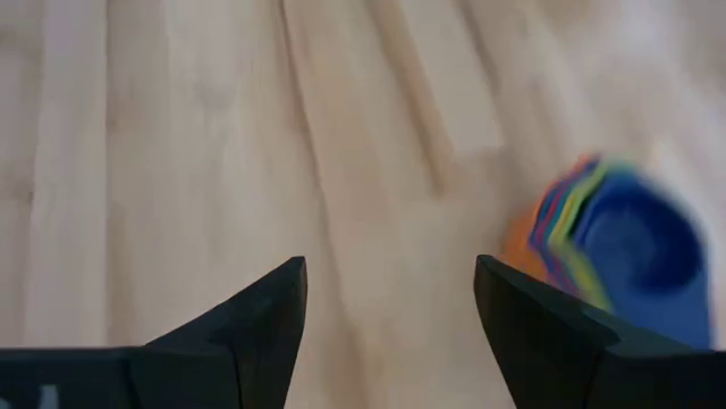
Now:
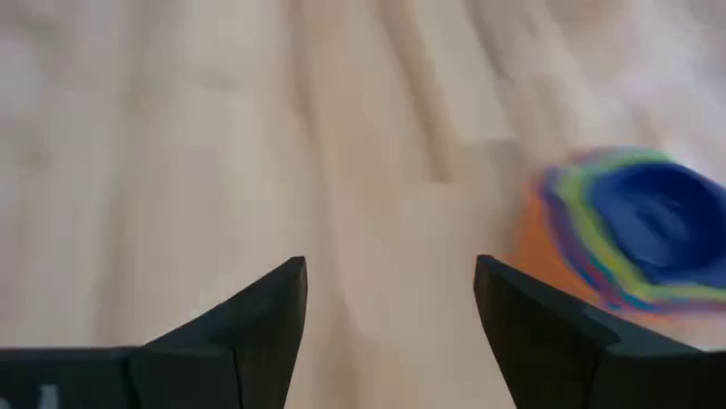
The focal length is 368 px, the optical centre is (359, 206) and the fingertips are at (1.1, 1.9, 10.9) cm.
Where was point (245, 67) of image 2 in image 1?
[232, 78]
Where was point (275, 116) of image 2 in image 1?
[267, 130]
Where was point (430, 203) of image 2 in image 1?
[428, 213]
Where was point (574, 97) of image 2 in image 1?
[566, 102]
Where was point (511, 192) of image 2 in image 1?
[506, 201]
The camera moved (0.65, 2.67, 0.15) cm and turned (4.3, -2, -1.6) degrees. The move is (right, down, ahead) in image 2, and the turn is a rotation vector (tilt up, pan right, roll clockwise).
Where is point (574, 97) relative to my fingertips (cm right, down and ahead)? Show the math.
Same point in image 1: (566, 102)
Lens distortion: small
With the camera's turn undone = (566, 102) rotated by (-4.3, 2, 1.6) degrees = (582, 135)
Parallax in y = 135 - 97 = 38 px
Pixels from centre = 135 - 206 = -71 px
Depth = (focal length × move down - pixels from centre × move ahead) / parallax = (368 × 2.67 - (-71) × 0.15) / 38 = (982.56 - (-10.65)) / 38 = 993.21 / 38 = 26.1 cm
Right of the camera ≈ 15.4 cm
Down from the camera ≈ -7.9 cm
From the fingertips = (right, down, depth) - fingertips = (15.4, -7.9, 26.1) - (1.1, 1.9, 10.9) = (14.3, -9.8, 15.2) cm
Would closing now pinch that exact spot? no
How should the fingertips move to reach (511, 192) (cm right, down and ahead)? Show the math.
Same point in image 1: (506, 201)
Lens distortion: small
With the camera's turn undone = (506, 201) rotated by (-4.3, 2, 1.6) degrees = (521, 233)
Parallax in y = 233 - 192 = 41 px
Pixels from centre = 233 - 206 = 27 px
Depth = (focal length × move down - pixels from centre × move ahead) / parallax = (368 × 2.67 - 27 × 0.15) / 41 = (982.56 - 4.05) / 41 = 978.51 / 41 = 23.9 cm
Right of the camera = (x - centre x) × depth / focal length = (511 - 359) × 23.9 / 368 = 9.9 cm
Down from the camera = (y - centre y) × depth / focal length = (192 - 206) × 23.9 / 368 = -0.9 cm
From the fingertips = (right, down, depth) - fingertips = (9.9, -0.9, 23.9) - (1.1, 1.9, 10.9) = (8.8, -2.8, 13.0) cm
Would closing now pinch that exact spot? no
